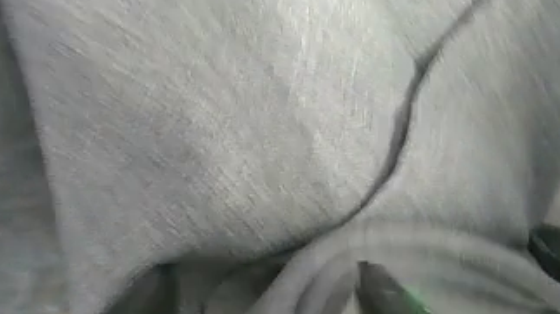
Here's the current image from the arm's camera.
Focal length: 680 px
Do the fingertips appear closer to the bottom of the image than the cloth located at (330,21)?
yes

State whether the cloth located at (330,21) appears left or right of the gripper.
right

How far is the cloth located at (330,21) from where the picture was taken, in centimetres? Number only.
18.8

